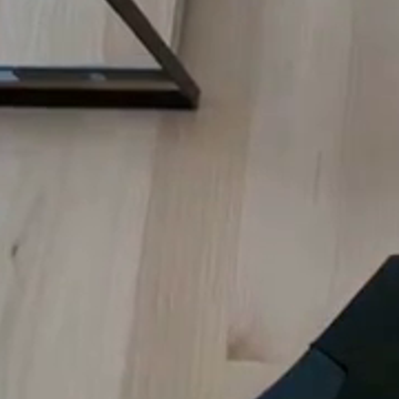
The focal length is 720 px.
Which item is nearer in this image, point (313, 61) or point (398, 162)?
point (398, 162)

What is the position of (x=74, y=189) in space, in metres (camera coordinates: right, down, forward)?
(-0.060, -0.005, 0.383)

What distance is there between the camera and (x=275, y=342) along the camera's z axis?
1.094 ft

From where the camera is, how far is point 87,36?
1.155 feet

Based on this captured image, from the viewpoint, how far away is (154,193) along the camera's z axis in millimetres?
370

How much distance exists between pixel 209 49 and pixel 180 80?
0.137ft

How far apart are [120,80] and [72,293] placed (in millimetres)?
105

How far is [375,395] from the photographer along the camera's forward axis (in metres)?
0.06

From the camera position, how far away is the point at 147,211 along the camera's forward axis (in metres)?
0.37

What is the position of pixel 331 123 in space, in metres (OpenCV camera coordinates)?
(0.066, -0.038, 0.354)

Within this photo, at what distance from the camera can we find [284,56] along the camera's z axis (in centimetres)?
37.1

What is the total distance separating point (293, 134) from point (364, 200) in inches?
1.97

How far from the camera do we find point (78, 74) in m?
0.36

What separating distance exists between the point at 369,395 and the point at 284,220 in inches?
11.20

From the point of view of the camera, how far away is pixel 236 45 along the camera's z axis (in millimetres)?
380

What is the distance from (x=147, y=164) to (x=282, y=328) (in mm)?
108

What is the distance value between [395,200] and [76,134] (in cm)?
16.8

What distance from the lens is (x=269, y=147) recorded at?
0.36 metres

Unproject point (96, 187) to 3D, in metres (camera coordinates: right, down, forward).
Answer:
(-0.049, -0.007, 0.380)
